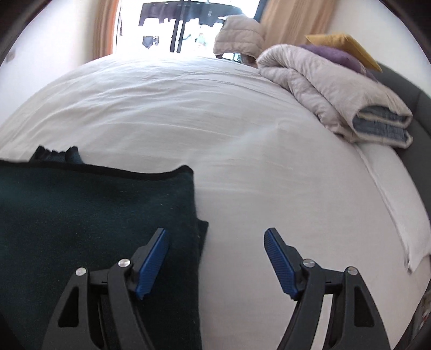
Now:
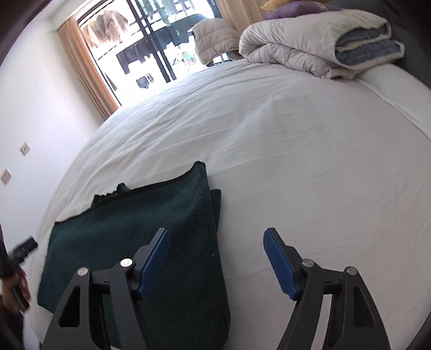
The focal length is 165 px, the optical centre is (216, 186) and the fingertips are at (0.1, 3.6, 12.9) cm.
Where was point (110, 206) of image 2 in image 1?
[49, 174]
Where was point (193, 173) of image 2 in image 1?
[176, 182]
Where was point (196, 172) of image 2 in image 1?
[181, 184]
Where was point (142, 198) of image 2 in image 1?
[94, 183]
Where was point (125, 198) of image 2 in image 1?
[73, 173]
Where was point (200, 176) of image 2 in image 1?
[186, 192]
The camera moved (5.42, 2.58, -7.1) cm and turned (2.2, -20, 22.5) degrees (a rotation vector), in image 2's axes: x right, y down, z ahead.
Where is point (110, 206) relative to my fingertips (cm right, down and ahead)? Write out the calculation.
In image 1: (49, 174)
Lens distortion: too large to triangulate
Depth by eye: about 27.6 cm
Right of the camera: about -20.9 cm
Down from the camera: about 3.9 cm
Offset = (right, down, depth) - fingertips = (-20.9, 3.9, 27.6) - (0.1, 3.6, 12.9) = (-21.0, 0.3, 14.7) cm
If I closed now, would that point be between the fingertips? no
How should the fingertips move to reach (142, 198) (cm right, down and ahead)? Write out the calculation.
In image 1: (94, 183)
Lens distortion: too large to triangulate
Depth by eye: about 26.2 cm
Right of the camera: about -12.6 cm
Down from the camera: about 2.0 cm
Offset = (right, down, depth) - fingertips = (-12.6, 2.0, 26.2) - (0.1, 3.6, 12.9) = (-12.7, -1.6, 13.3) cm
If I closed now, would that point be between the fingertips? no
